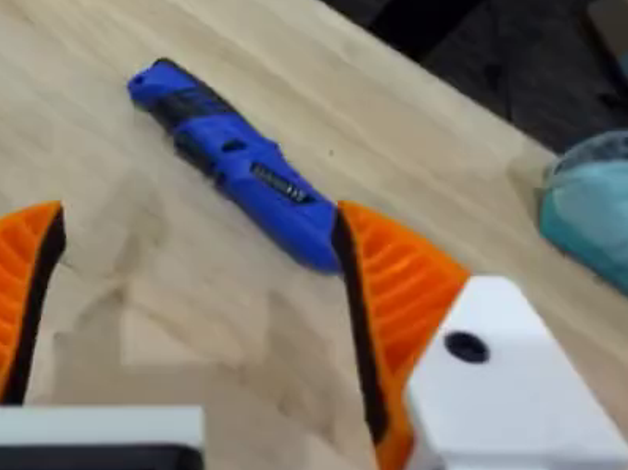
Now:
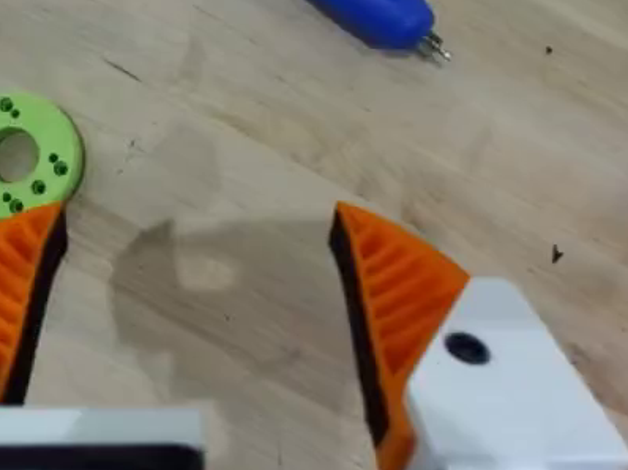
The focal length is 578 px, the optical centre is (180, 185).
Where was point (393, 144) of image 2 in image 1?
[316, 363]
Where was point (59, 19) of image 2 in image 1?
[0, 200]
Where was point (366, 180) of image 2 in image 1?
[288, 399]
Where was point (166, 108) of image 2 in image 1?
[96, 303]
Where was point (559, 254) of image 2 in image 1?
out of view
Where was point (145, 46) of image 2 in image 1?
[84, 237]
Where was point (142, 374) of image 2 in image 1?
out of view
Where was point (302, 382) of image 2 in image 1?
out of view
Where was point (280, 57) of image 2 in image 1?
[214, 264]
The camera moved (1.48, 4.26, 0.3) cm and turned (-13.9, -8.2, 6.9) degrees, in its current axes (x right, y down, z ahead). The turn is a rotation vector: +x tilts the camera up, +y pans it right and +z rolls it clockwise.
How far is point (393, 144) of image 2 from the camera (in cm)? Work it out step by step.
Match in image 1: (316, 363)
Lens distortion: small
Corrected for the turn = (316, 363) rotated by (13.9, 8.2, -6.9) degrees = (412, 200)
Shift in y = 200 - 144 = 56 px
Pixels from centre = 200 - 185 = 15 px
Depth = (focal length × move down - pixels from centre × move ahead) / shift = (578 × 4.26 - 15 × 0.3) / 56 = (2462.28 - 4.5) / 56 = 2457.78 / 56 = 43.9 cm
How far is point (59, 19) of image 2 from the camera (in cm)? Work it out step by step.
Match in image 1: (0, 200)
Lens distortion: small
Corrected for the turn = (0, 200) rotated by (13.9, 8.2, -6.9) degrees = (80, 76)
Shift in y = 76 - 19 = 57 px
Pixels from centre = 76 - 185 = -109 px
Depth = (focal length × move down - pixels from centre × move ahead) / shift = (578 × 4.26 - (-109) × 0.3) / 57 = (2462.28 - (-32.7)) / 57 = 2494.98 / 57 = 43.8 cm
